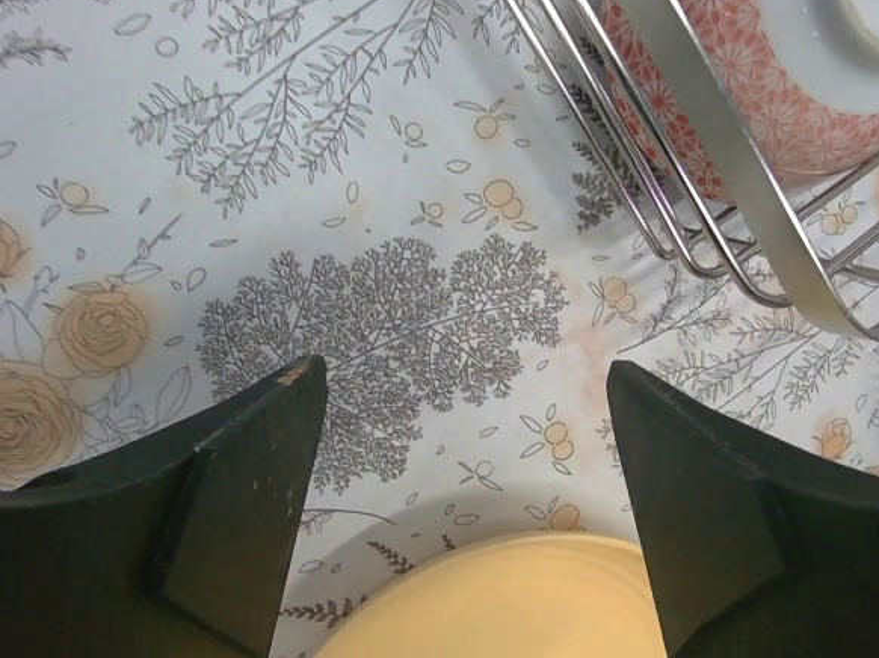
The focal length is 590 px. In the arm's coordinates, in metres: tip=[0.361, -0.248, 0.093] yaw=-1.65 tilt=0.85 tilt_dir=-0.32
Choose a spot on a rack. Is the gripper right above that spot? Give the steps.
Rack: at (716, 242)
Where the gripper would land: (418, 339)
Offset right in the picture ≈ 0.063 m
Offset up in the picture ≈ 0.033 m
Picture right, in the arm's axes = (cos(yaw), sin(yaw)) = (cos(-1.65), sin(-1.65)) = (-0.079, -0.997)
Picture up, in the arm's axes = (-sin(yaw), cos(yaw)) = (0.997, -0.079)
Move = offset right · picture right + offset up · picture up = 0.063 · (-0.079, -0.997) + 0.033 · (0.997, -0.079) = (0.028, -0.065) m
New position = tip + move = (0.361, -0.248) + (0.028, -0.065) = (0.389, -0.313) m
Distance to move = √(0.028² + (-0.065)²) = 0.071 m
Lined up (within 0.02 m)? 0.071 ≥ 0.02, so no
